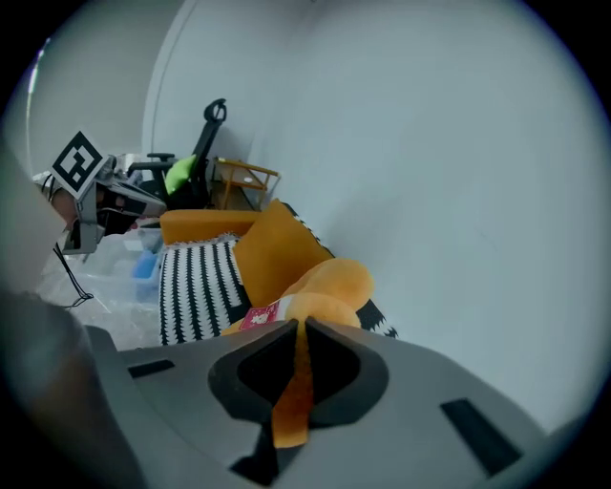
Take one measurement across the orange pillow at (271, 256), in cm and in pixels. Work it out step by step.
Physical size ≈ 33.9 cm
Endpoints: (243, 283), (304, 227)
Size in the image = √((304 − 243)² + (283 − 227)²) = 83 px
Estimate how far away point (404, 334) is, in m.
0.36
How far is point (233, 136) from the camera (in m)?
1.02
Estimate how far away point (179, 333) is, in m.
0.36
